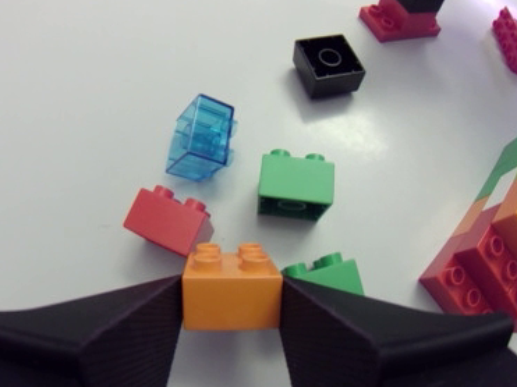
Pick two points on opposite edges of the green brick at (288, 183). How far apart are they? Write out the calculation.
Real size ≈ 3.1 cm
Edges: (259, 180), (334, 189)
Apparent size = √((334 − 259)² + (189 − 180)²) = 76 px
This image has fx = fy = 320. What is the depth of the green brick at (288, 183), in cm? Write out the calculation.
Depth = focal length × real size ÷ apparent size = 320 × 3.1 ÷ 76 = 13.1 cm
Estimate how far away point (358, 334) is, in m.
0.046
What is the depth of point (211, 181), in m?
0.164
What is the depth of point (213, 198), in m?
0.161
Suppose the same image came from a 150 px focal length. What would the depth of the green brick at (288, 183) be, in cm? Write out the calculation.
Depth = focal length × real size ÷ apparent size = 150 × 3.1 ÷ 76 = 6.1 cm
